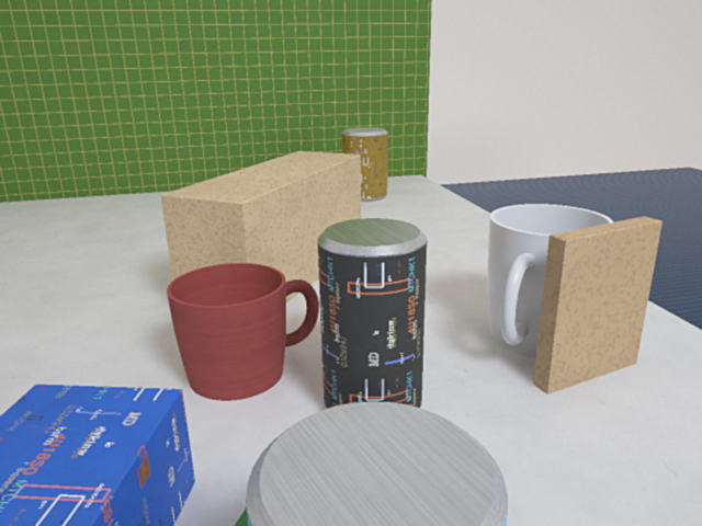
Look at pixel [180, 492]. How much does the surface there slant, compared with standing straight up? 0 degrees.
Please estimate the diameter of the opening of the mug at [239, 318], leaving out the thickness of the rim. 0.077 meters.
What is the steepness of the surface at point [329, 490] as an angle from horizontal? 0 degrees.
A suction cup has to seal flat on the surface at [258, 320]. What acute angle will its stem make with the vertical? 88 degrees.
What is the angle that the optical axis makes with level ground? 20 degrees.
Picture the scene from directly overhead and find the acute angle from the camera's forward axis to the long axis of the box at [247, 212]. 24 degrees.
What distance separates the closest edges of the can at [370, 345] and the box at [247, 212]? 0.117 meters.
